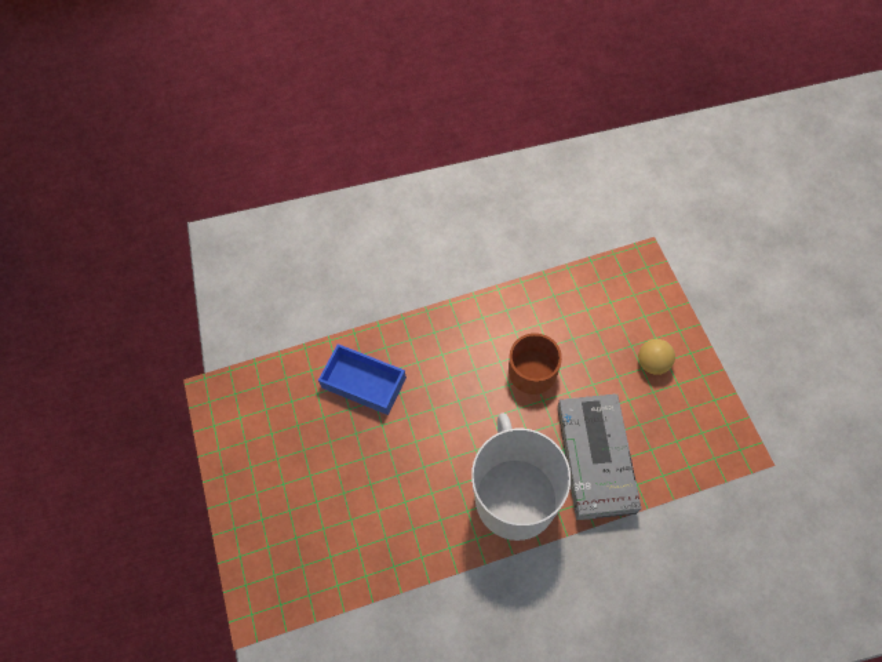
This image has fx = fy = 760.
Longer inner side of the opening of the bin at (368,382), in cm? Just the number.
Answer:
7.9
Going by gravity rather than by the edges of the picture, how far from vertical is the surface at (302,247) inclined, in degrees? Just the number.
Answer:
90
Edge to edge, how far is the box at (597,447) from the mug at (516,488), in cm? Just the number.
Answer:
1.5
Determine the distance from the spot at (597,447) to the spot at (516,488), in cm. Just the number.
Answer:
9.7
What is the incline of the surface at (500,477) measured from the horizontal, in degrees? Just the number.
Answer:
0
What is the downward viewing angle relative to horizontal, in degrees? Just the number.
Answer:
65
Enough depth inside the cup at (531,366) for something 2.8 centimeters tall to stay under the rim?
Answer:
Yes.
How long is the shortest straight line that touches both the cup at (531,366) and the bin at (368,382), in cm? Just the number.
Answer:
11.7
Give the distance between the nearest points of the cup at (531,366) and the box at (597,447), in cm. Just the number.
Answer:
2.2
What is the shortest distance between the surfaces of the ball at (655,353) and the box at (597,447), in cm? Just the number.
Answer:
4.7
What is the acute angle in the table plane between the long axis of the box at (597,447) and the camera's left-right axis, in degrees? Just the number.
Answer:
85
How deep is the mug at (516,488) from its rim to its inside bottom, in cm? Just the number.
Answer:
9.5
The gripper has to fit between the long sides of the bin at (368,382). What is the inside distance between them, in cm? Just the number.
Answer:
4.3
